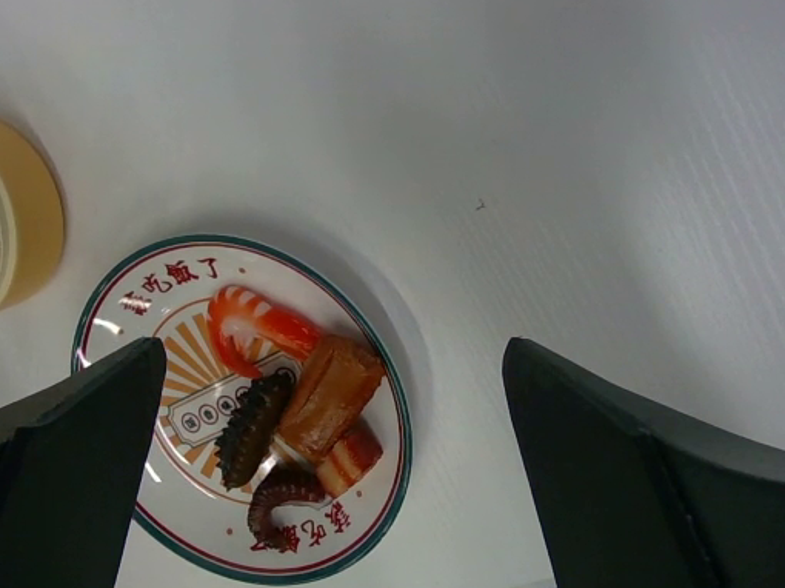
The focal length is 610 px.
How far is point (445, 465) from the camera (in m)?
0.307
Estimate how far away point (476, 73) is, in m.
0.259
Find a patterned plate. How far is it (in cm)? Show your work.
Position in the image: (156, 293)
Edge pixels: (180, 238), (321, 578)
Apparent span = sqrt((321 - 180)^2 + (578 - 238)^2) = 368 px
Real span: about 19.6 cm
Distance from the camera = focal length * real span / apparent span = 610 * 19.6 / 368 = 32.5 cm
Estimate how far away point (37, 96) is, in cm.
33.4
